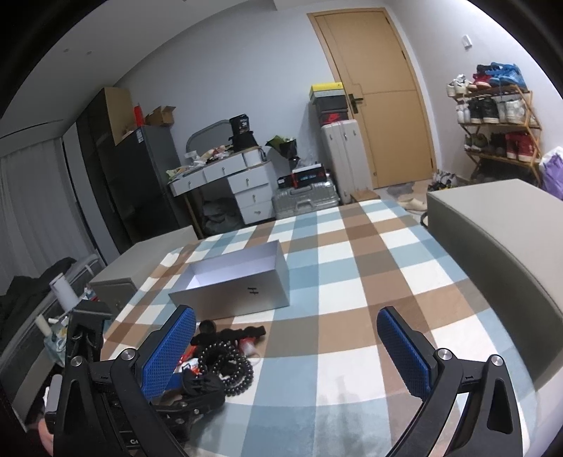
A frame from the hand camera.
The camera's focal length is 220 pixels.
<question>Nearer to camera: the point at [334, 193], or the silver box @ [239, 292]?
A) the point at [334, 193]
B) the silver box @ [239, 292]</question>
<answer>B</answer>
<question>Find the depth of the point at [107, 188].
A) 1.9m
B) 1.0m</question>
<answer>A</answer>
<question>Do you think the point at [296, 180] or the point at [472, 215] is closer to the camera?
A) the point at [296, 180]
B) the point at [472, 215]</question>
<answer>B</answer>
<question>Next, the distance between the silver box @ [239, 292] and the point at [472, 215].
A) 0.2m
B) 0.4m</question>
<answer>B</answer>
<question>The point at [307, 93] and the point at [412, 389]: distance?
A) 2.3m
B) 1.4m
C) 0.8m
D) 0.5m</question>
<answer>A</answer>
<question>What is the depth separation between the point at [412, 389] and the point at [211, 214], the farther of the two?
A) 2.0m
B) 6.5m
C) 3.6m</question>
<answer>A</answer>
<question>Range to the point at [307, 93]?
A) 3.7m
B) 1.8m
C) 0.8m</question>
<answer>B</answer>
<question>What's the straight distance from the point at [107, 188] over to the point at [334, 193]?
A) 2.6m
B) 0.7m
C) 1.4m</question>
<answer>A</answer>
